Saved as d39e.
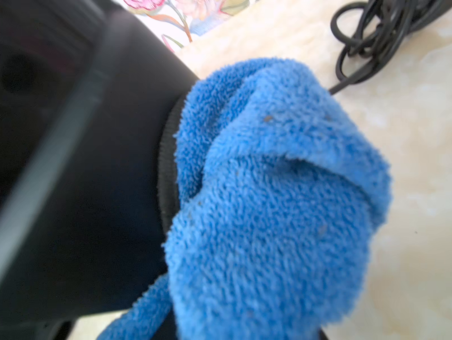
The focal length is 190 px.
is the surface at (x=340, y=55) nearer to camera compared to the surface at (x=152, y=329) nope
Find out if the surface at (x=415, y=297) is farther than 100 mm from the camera yep
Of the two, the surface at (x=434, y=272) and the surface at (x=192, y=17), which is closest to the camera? the surface at (x=434, y=272)
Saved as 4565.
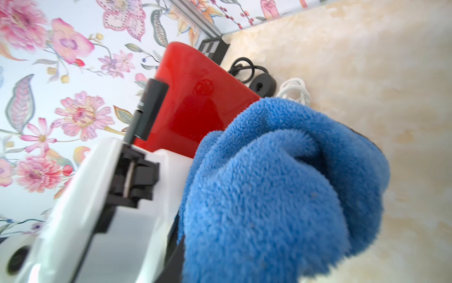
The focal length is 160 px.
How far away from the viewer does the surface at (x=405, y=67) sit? 175 mm
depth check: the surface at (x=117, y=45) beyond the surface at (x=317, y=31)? yep
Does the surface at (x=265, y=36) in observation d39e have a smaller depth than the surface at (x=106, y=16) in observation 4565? yep
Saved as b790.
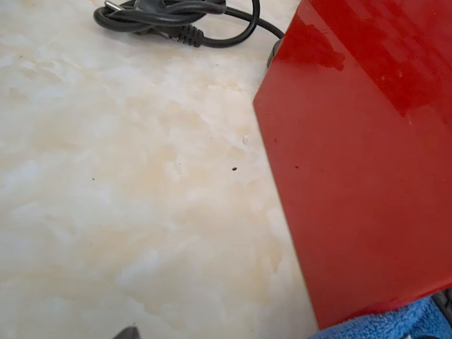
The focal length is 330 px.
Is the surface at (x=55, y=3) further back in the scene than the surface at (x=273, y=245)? yep
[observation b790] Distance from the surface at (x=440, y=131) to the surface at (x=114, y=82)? 223 mm
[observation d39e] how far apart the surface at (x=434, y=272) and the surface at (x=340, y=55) 190 mm
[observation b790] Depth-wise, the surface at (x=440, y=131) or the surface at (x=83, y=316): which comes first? the surface at (x=440, y=131)
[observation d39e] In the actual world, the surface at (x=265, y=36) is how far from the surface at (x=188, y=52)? 222 mm
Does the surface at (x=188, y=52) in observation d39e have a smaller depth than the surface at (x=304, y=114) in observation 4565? nope
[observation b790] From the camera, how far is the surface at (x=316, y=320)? 197 mm
